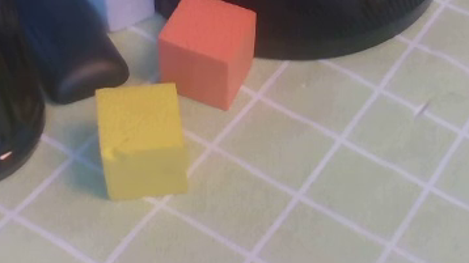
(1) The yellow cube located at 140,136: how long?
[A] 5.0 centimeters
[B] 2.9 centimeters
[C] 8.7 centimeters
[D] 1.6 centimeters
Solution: A
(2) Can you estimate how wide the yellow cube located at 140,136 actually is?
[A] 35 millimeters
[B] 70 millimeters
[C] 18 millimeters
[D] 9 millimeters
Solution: A
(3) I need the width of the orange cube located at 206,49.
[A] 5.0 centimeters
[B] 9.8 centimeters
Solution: A
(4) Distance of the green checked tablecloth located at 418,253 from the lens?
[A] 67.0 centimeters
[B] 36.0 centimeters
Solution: B
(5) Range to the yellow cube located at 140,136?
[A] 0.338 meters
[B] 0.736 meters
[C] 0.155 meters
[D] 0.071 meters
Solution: A
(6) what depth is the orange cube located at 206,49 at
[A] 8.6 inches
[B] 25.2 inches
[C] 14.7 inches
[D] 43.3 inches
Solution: C
